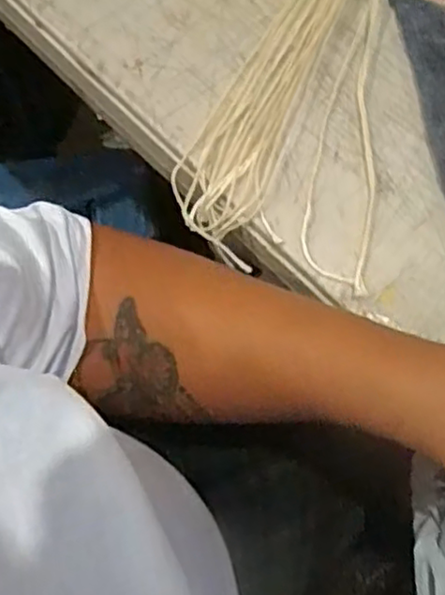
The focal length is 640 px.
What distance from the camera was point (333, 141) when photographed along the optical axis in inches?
14.53

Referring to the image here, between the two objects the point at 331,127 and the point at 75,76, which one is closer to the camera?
the point at 331,127

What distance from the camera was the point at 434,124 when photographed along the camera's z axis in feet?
1.189

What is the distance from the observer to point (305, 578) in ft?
1.561

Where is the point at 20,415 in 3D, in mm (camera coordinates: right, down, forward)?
(-62, 35, 222)

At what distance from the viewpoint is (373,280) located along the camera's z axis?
343mm

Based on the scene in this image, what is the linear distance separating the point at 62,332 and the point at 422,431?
158 millimetres

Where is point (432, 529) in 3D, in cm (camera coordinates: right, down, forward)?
(13.0, 14.0, 40.5)

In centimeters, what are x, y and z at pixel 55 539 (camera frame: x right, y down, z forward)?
(-4.7, 6.9, 21.1)

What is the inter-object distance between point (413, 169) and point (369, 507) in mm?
247

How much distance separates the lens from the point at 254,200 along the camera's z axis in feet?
1.174

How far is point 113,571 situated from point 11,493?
0.038 m

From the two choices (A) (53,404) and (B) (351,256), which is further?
(B) (351,256)

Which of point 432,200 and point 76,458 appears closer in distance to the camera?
point 76,458

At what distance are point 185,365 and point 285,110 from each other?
16.4 cm

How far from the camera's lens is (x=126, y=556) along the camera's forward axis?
0.217 metres

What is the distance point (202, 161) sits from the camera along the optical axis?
365 mm

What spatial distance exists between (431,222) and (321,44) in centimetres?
13.3

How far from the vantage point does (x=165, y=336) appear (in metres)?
0.308

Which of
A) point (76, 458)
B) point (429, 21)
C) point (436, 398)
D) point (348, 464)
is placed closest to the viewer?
point (76, 458)

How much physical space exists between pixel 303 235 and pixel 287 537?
0.221m

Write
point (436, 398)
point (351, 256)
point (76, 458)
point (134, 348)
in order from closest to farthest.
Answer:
point (76, 458) → point (436, 398) → point (134, 348) → point (351, 256)

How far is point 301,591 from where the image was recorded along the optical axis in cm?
48.2
